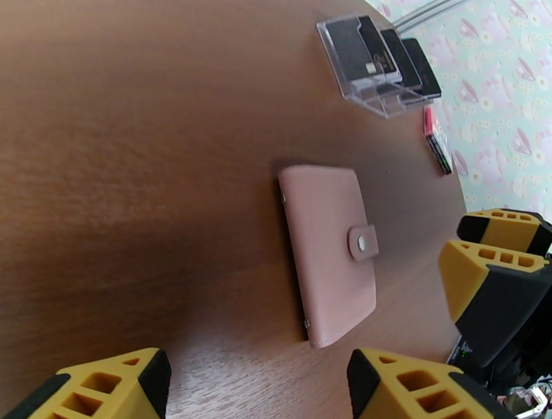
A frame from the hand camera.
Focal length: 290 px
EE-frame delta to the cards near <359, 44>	Right by 9.8 cm, up by 12.8 cm and forward by 24.4 cm.
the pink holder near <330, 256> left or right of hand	Right.
